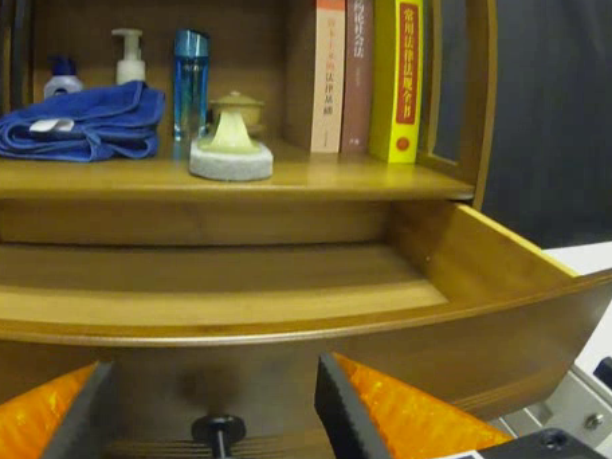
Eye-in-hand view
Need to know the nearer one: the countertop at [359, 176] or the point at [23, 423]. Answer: point at [23, 423]
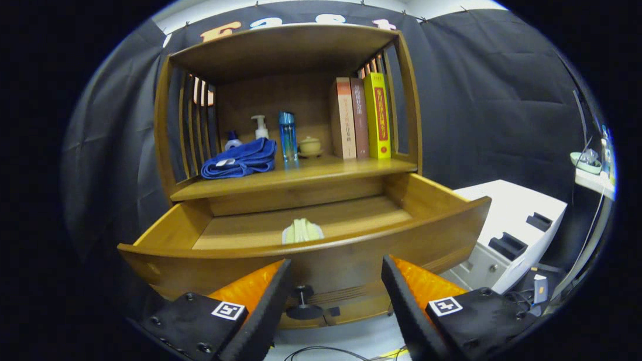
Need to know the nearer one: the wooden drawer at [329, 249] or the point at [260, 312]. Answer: point at [260, 312]
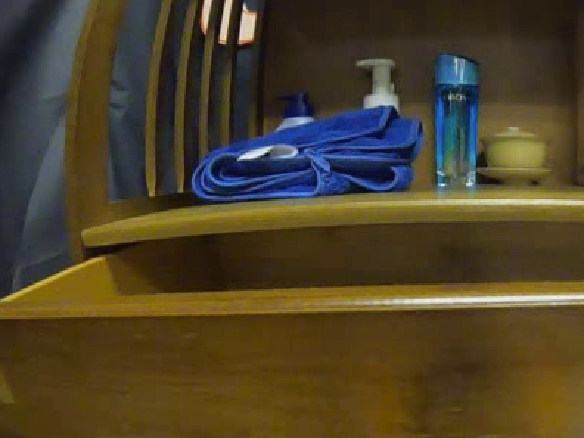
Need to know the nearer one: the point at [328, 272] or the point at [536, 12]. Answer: point at [328, 272]
